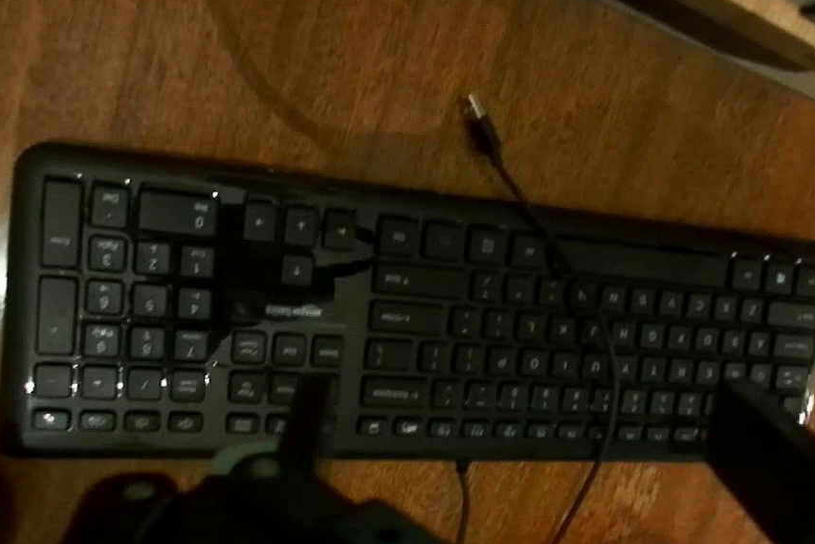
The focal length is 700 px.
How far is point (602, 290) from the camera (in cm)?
37.8
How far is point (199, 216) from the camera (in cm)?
31.4
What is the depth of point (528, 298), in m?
0.37
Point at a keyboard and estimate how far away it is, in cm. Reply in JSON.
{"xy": [215, 278], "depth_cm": 32.2}
